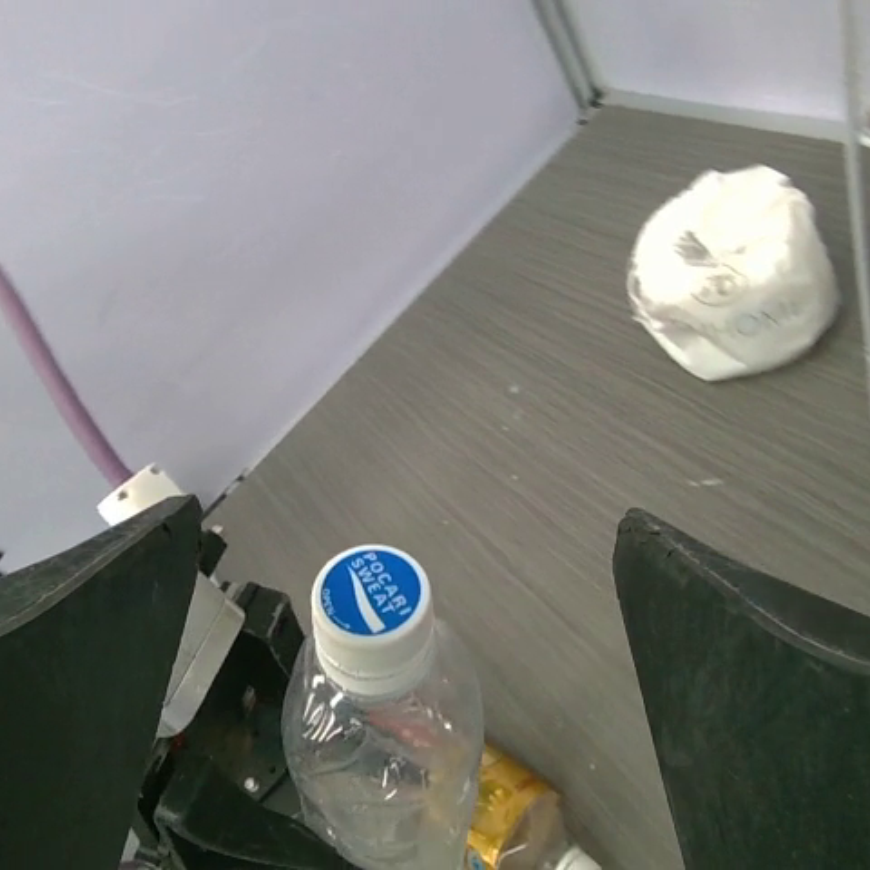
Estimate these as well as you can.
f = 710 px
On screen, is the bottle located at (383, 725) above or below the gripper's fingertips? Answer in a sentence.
In the picture, the bottle located at (383, 725) is below the gripper's fingertips.

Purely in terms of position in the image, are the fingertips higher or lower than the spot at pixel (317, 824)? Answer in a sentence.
In the image, the fingertips appear higher than the spot at pixel (317, 824).

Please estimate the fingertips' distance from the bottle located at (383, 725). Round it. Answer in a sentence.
Measured from the fingertips, the bottle located at (383, 725) is 3 inches away.

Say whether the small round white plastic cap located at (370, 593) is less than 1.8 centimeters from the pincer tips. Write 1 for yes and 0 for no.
0

